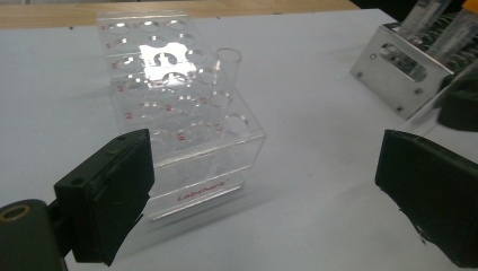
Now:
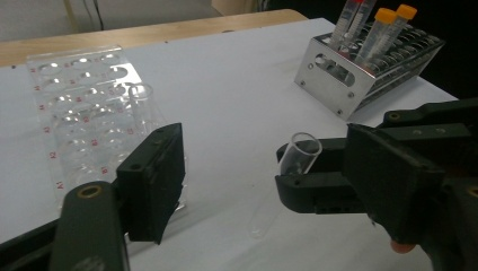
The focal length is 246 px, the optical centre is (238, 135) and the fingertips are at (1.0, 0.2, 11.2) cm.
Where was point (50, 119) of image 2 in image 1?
[123, 78]
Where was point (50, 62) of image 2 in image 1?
[119, 21]
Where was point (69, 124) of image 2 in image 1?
[141, 86]
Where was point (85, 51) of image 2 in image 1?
[152, 13]
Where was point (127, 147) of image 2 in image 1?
[201, 116]
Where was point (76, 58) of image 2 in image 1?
[143, 19]
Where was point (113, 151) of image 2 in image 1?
[186, 119]
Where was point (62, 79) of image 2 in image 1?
[131, 40]
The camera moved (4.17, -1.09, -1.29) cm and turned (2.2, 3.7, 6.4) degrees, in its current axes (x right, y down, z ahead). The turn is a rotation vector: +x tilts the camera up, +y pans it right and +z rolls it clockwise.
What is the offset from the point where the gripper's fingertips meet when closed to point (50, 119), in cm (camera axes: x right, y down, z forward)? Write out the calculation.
In image 1: (123, 78)
Lens distortion: small
With the camera's turn undone = (123, 78) rotated by (-2.2, -3.7, -6.4) degrees = (99, 100)
Disparity in x = 99 - 50 = 49 px
Pixels from centre = 99 - 238 = -139 px
Depth = (focal length * move right - pixels from centre * move ahead) / disparity = (246 * 4.17 - (-139) * (-1.29)) / 49 = (1025.82 - 179.31) / 49 = 846.51 / 49 = 17.3 cm
Right of the camera ~ -13.4 cm
Down from the camera ~ -1.2 cm
Offset = (right, down, depth) - fingertips = (-13.4, -1.2, 17.3) - (1.0, 0.2, 11.2) = (-14.4, -1.4, 6.1) cm
If I closed now, would that point be between the fingertips? no
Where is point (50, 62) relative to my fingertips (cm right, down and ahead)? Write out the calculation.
In image 1: (119, 21)
Lens distortion: small
With the camera's turn undone = (119, 21) rotated by (-2.2, -3.7, -6.4) degrees = (89, 43)
Disparity in x = 89 - 50 = 39 px
Pixels from centre = 89 - 238 = -149 px
Depth = (focal length * move right - pixels from centre * move ahead) / disparity = (246 * 4.17 - (-149) * (-1.29)) / 39 = (1025.82 - 192.21) / 39 = 833.61 / 39 = 21.4 cm
Right of the camera ~ -16.6 cm
Down from the camera ~ -6.5 cm
Offset = (right, down, depth) - fingertips = (-16.6, -6.5, 21.4) - (1.0, 0.2, 11.2) = (-17.6, -6.7, 10.2) cm
If I closed now, would that point be between the fingertips? no
